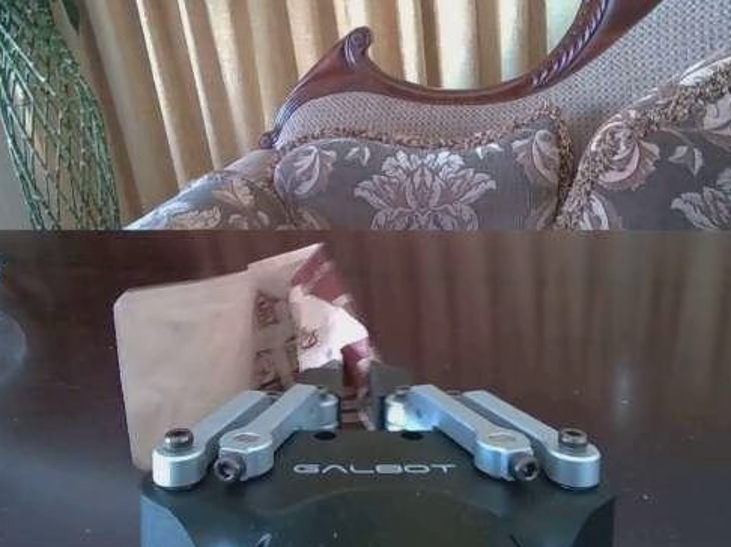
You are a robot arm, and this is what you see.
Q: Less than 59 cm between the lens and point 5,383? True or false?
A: true
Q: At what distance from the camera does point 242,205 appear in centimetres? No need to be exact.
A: 138 cm
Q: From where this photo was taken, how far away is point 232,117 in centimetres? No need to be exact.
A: 234 cm
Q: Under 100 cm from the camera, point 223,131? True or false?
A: false
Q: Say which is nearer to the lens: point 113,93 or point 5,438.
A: point 5,438
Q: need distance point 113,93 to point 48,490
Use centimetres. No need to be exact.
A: 254 cm
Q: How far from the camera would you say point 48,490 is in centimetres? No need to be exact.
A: 23 cm
